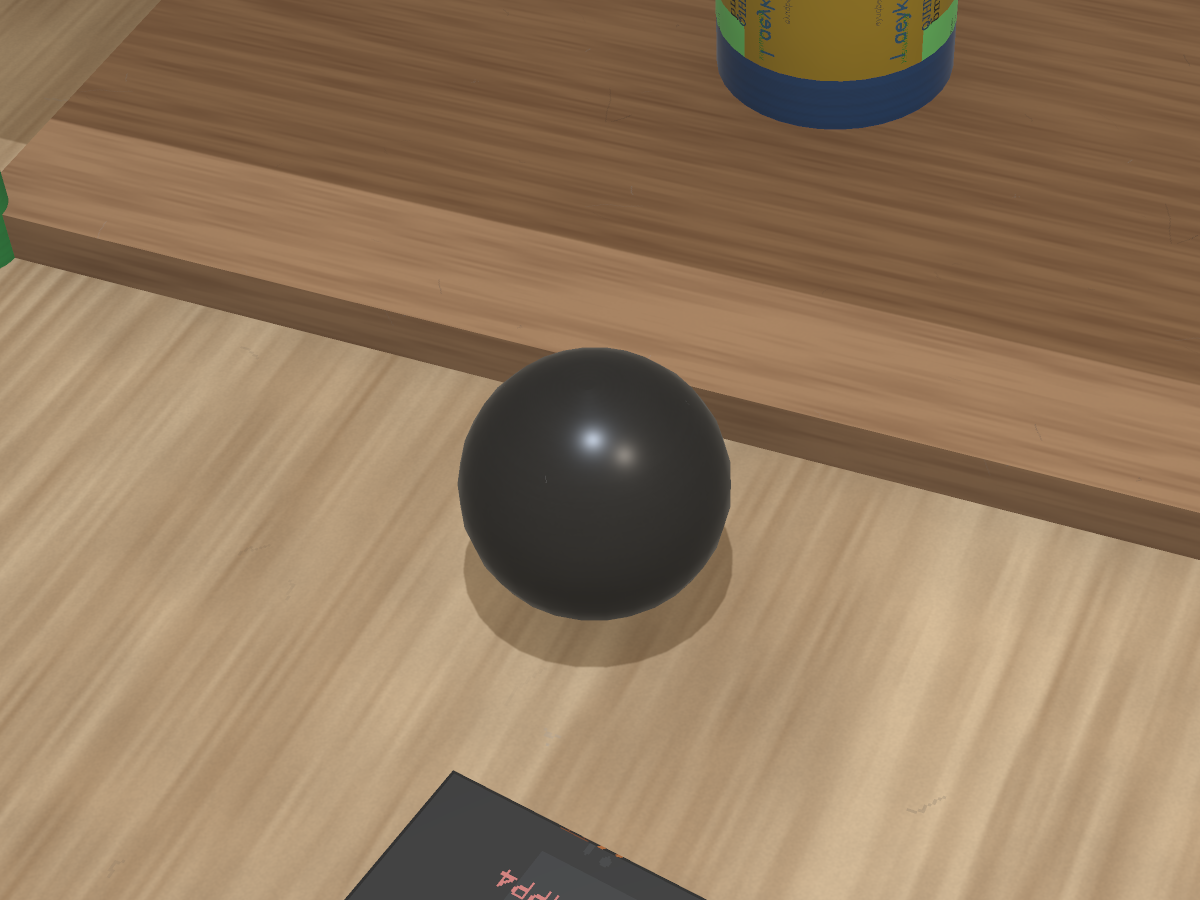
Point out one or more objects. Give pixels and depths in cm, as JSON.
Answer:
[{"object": "ball", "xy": [594, 484], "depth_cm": 45.5}]

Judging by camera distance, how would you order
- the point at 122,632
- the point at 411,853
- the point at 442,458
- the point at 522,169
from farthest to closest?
the point at 522,169 → the point at 442,458 → the point at 122,632 → the point at 411,853

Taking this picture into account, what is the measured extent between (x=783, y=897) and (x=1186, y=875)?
0.077 metres

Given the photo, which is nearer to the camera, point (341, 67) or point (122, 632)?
point (122, 632)

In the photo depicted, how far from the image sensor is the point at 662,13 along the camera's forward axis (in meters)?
0.627

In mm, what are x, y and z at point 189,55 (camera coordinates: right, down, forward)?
(-110, -106, 624)

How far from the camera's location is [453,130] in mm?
595

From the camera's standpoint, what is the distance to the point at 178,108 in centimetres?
60.8

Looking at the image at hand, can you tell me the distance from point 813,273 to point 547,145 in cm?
8.3

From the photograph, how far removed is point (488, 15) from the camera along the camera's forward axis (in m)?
0.631

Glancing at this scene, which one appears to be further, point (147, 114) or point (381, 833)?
point (147, 114)

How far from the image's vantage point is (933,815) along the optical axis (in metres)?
0.455

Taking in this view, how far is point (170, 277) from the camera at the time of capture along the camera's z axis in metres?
0.571

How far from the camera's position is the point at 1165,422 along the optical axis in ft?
1.668

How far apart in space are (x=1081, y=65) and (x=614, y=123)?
12.2 centimetres

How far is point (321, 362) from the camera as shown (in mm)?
556

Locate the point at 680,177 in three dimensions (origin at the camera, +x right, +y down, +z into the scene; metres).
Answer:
(0.020, -0.068, 0.577)

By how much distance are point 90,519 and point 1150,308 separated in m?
0.246
